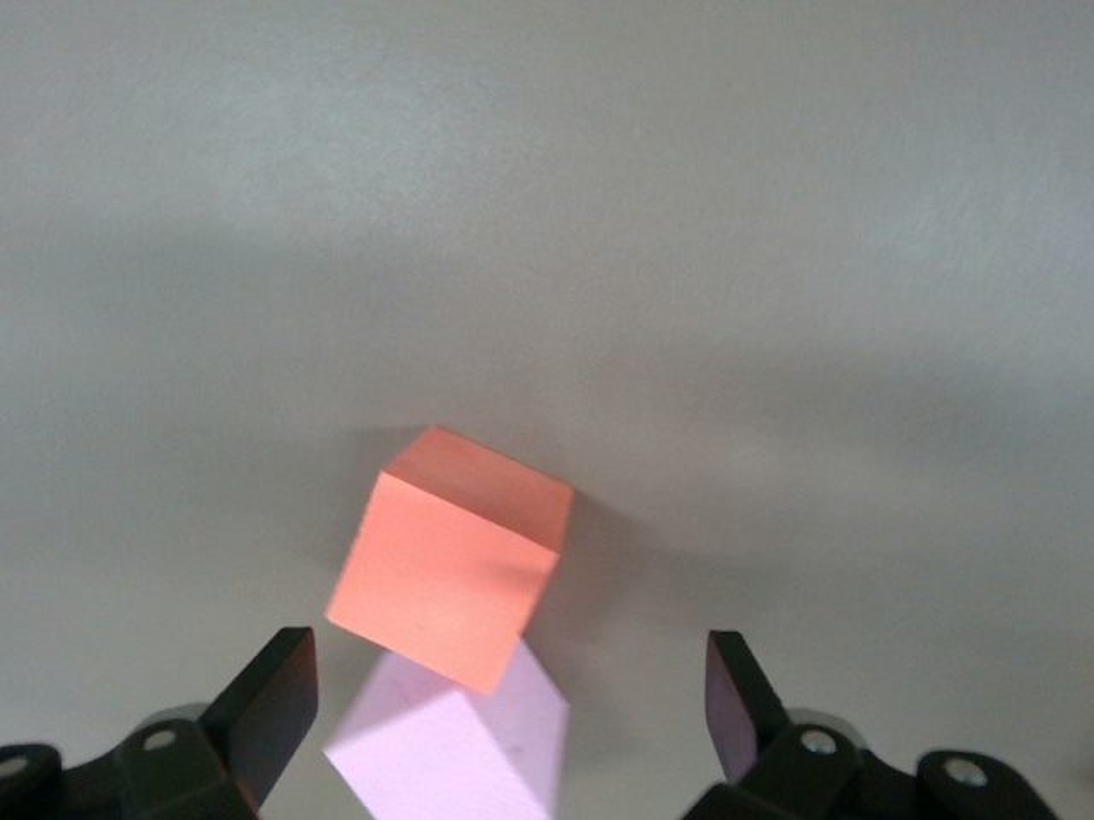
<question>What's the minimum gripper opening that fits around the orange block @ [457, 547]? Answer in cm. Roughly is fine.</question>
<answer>Maybe 6 cm.</answer>
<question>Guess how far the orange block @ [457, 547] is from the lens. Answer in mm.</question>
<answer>It's roughly 211 mm from the lens.</answer>
